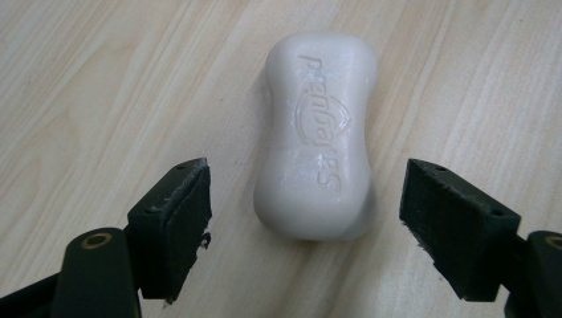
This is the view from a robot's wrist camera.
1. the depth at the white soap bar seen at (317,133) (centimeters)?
Depth: 11.4 centimeters.
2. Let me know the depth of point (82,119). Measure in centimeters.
Depth: 16.1 centimeters.
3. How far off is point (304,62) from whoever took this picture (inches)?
Close to 4.8 inches.
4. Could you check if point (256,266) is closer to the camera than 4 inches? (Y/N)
N
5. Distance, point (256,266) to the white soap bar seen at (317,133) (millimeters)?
My estimate is 70 millimeters.
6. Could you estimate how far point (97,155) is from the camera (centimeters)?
Roughly 15.6 centimeters.
